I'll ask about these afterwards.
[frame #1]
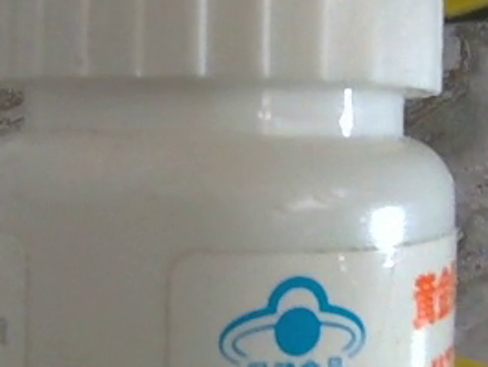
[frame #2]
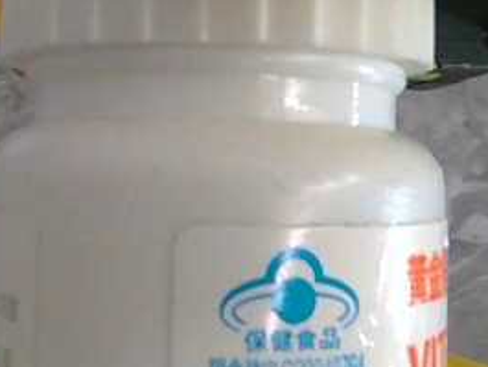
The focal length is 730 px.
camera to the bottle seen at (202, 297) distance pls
0.056 m
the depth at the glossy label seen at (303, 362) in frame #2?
0.058 m
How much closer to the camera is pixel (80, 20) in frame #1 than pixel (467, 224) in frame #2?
0.382 m
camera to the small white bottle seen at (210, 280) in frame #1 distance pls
0.049 m
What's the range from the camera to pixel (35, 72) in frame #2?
0.063 m
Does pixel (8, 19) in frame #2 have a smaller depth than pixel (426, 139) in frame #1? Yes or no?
yes
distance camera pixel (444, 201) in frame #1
0.062 m
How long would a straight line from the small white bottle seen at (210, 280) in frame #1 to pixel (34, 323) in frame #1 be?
0.014 m
